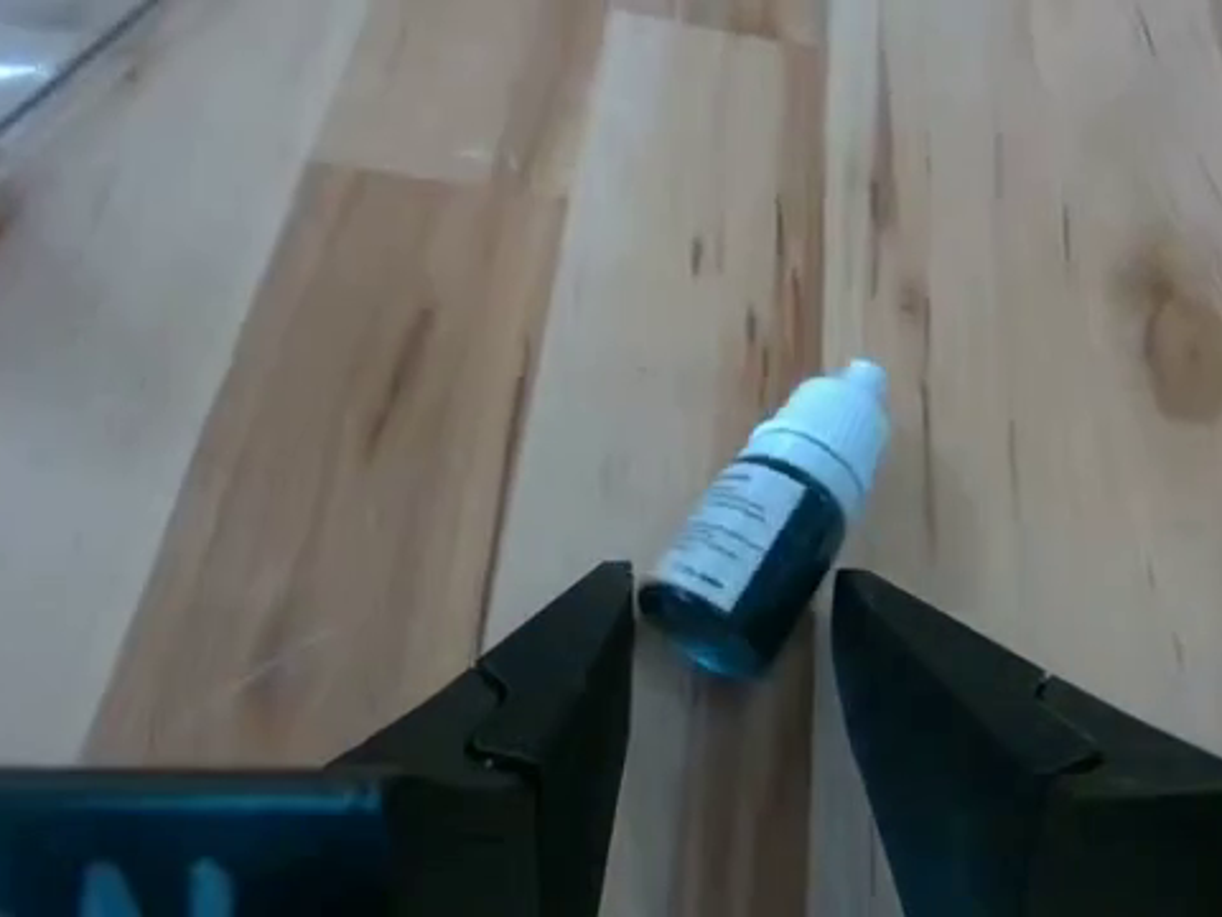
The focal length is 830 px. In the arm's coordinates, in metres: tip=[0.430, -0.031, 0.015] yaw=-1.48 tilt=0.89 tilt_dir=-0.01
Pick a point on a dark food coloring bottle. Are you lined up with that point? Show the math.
Dark food coloring bottle: at (767, 538)
Where the gripper would land if lowered straight down: (749, 608)
Error right in the image ≈ 0.000 m
Error up in the image ≈ 0.005 m
Image right, in the arm's axes = (cos(yaw), sin(yaw)) = (cos(-1.48), sin(-1.48)) = (0.091, -0.996)
Image up, in the arm's axes = (-sin(yaw), cos(yaw)) = (0.996, 0.091)
Move = error right · image right + error up · image up = 0.000 · (0.091, -0.996) + 0.005 · (0.996, 0.091) = (0.005, 0.000) m
New position = tip + move = (0.430, -0.031) + (0.005, 0.000) = (0.435, -0.031) m
Distance to move = √(0.005² + 0.000²) = 0.005 m
Lined up (within 0.02 m)? 0.005 < 0.02, so yes
